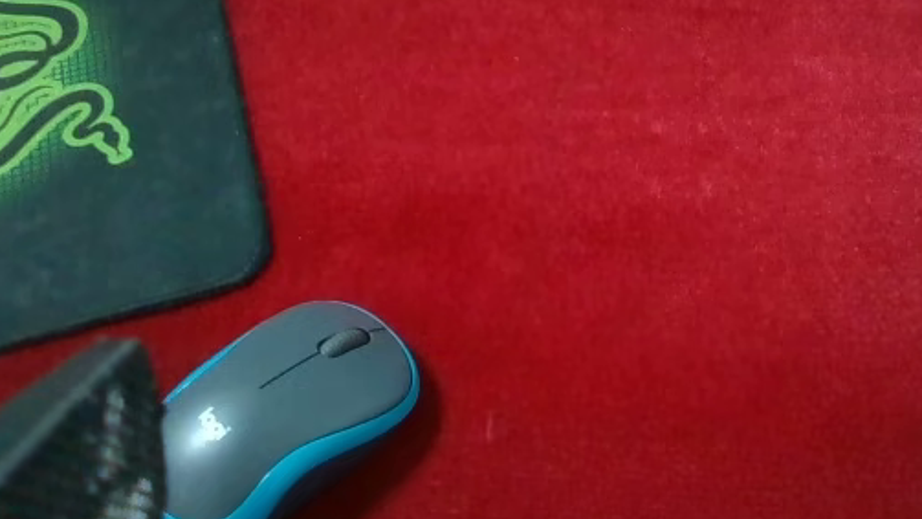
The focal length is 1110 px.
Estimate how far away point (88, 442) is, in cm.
10.3
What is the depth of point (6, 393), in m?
0.39
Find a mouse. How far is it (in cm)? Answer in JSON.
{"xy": [297, 398], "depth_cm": 35.1}
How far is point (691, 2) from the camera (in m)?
0.51
